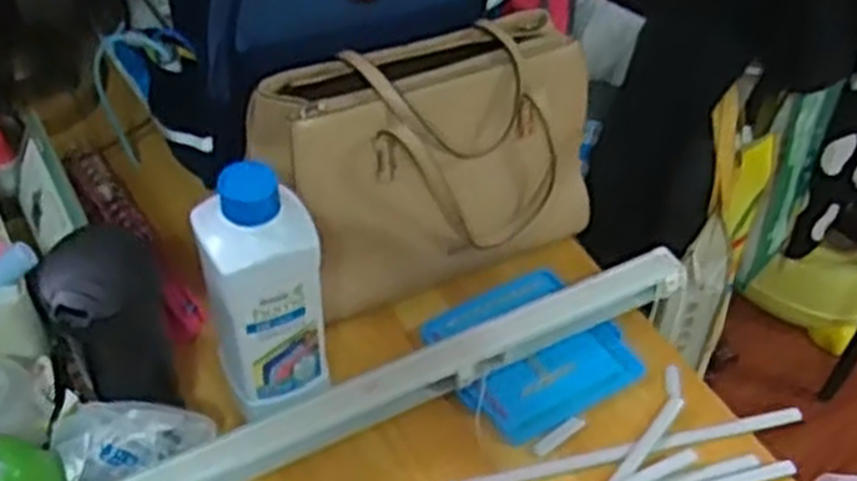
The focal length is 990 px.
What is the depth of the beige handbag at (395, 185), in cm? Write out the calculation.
Edges: (247, 157), (572, 39)
Actual span ≈ 30.4 cm
Span in pixels = √((572 - 247)² + (157 - 39)²) = 346 px
Distance = focal length · actual span / span in pixels = 990 · 30.4 / 346 = 87.0 cm
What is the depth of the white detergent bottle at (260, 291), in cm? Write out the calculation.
Edges: (237, 162), (291, 405)
Actual span ≈ 18.9 cm
Span in pixels = √((291 - 237)² + (405 - 162)²) = 249 px
Distance = focal length · actual span / span in pixels = 990 · 18.9 / 249 = 75.1 cm
